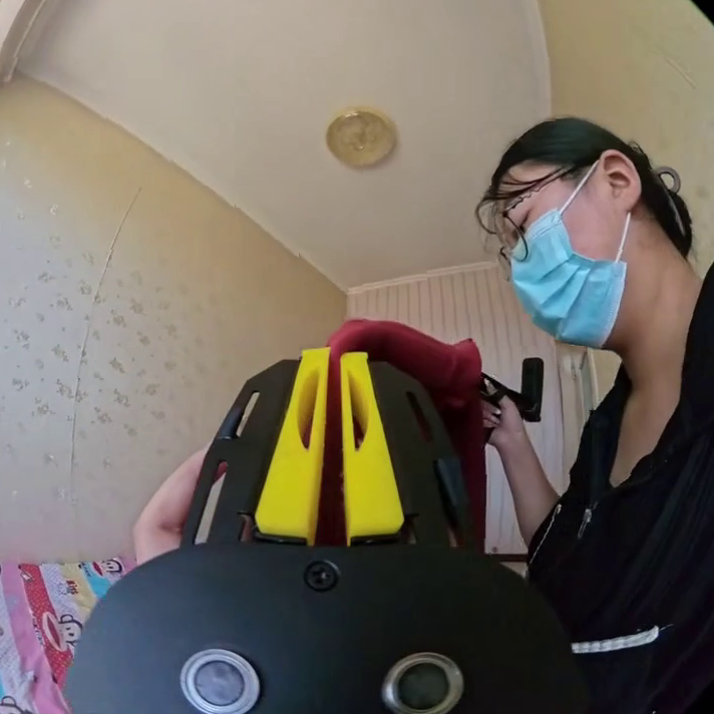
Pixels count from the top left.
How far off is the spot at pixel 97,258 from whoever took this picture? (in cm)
102.5
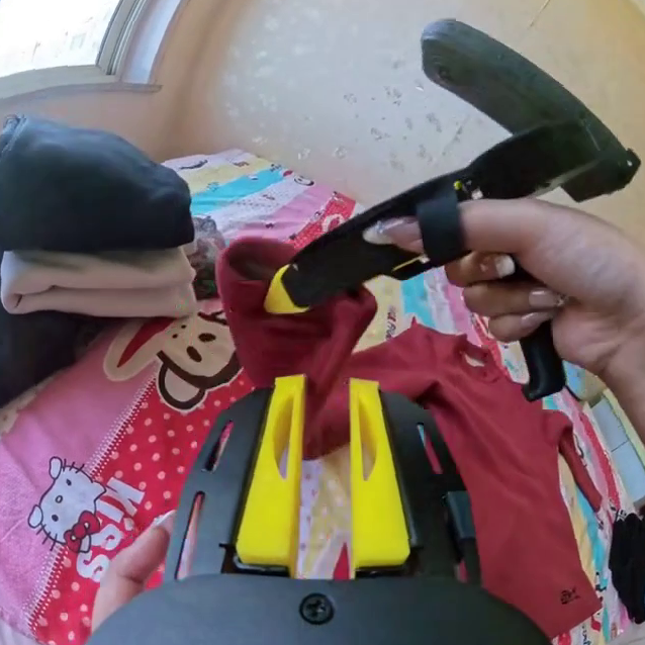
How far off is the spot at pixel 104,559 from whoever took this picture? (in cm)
13.9
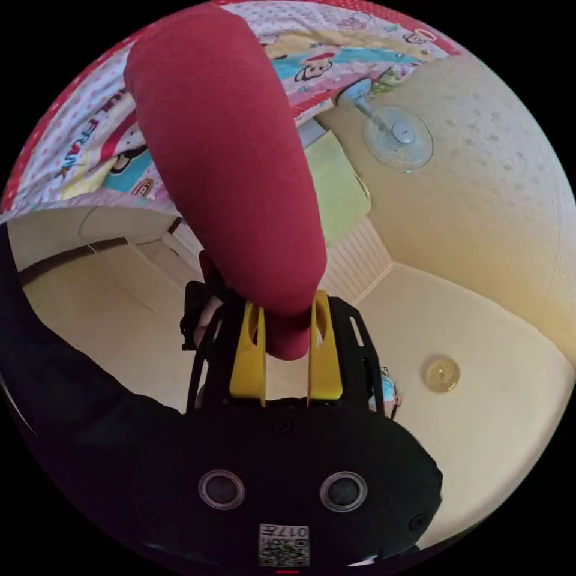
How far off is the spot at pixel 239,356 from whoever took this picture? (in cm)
7.5
